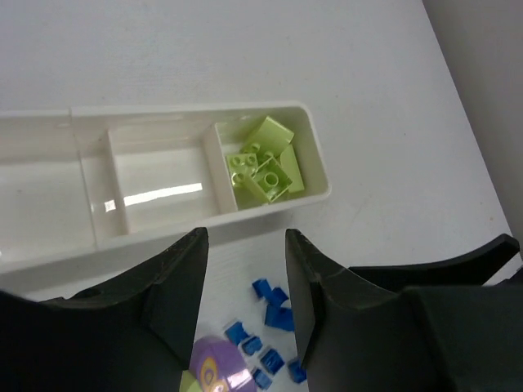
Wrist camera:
sideways offset of the yellow-green block at (288, 158) from fingertips ... right 3.1 cm
lateral gap from the fingertips to the white tray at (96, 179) ... left 13.1 cm
end effector to the yellow-green block at (288, 158) axial ... 14.6 cm
range to the blue brick at (271, 361) from gripper tips ... 19.0 cm
viewer distance to the white tray ... 26.2 cm
